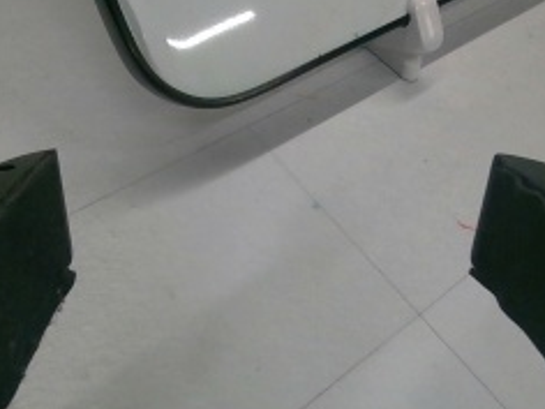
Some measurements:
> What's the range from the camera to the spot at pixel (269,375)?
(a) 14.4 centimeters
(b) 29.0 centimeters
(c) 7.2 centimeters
(a) 14.4 centimeters
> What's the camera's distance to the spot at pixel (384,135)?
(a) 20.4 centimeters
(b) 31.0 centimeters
(a) 20.4 centimeters
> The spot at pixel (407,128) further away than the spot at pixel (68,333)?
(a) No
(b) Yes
(b) Yes
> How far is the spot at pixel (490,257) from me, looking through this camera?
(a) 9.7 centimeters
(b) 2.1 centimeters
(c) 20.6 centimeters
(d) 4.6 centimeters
(a) 9.7 centimeters
